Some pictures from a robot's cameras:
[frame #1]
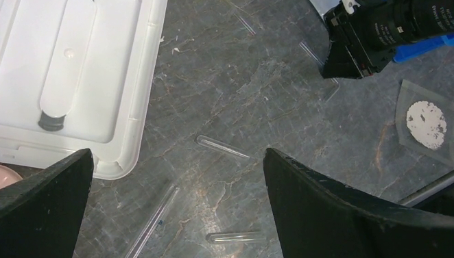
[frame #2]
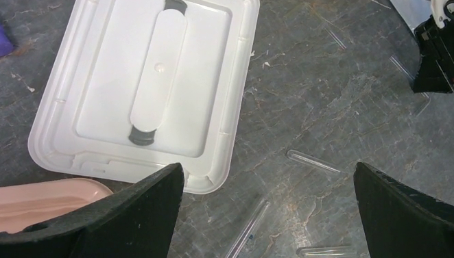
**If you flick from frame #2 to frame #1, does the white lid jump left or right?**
Left

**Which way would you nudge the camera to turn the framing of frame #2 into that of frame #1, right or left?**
Right

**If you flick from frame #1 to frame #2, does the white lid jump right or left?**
Right

